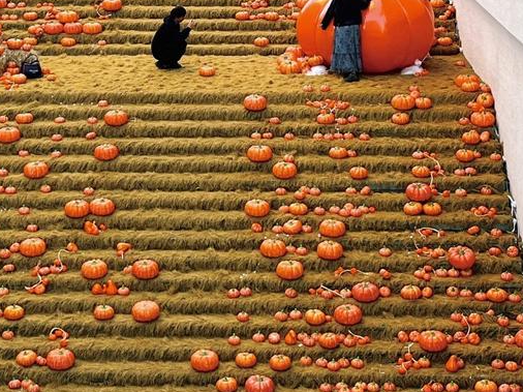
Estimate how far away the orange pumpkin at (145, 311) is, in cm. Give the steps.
Edge pixels: (131, 312), (160, 312)
True span ~ 26.5 cm
Apparent span = 160 - 131 = 29 px
Focal length ~ 1140 px
Depth = focal length * true span / apparent span = 1140 * 26.5 / 29 = 1041.7 cm
